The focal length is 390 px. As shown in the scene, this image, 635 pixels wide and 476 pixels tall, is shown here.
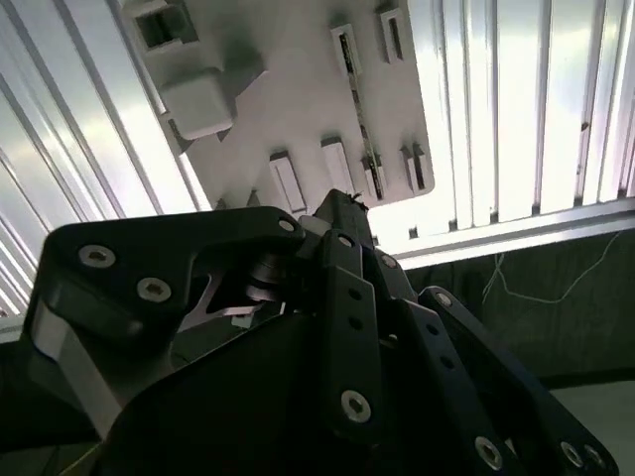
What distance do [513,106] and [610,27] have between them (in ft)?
0.276

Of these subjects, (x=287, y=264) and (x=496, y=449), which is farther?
(x=287, y=264)

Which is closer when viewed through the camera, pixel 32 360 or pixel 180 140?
pixel 32 360

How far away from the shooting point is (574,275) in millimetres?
1412

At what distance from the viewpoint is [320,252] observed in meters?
0.112

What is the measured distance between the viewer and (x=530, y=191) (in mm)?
373

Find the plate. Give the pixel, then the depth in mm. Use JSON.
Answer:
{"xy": [288, 89], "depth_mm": 318}

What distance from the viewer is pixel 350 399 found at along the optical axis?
0.214 feet

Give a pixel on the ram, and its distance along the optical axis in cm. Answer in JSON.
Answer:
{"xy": [357, 110], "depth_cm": 32.5}

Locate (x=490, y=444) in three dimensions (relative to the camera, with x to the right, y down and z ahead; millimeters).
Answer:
(30, 36, 67)

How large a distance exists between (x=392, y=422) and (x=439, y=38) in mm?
312

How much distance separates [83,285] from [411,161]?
0.293 meters

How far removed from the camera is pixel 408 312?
9.7cm

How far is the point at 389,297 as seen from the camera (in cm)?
10.8

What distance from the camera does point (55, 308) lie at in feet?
0.222

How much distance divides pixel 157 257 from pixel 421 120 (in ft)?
0.973

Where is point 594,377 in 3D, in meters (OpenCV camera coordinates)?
(1.207, 0.613, 1.682)

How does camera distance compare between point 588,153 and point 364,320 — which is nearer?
point 364,320

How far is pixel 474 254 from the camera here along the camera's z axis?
404 millimetres
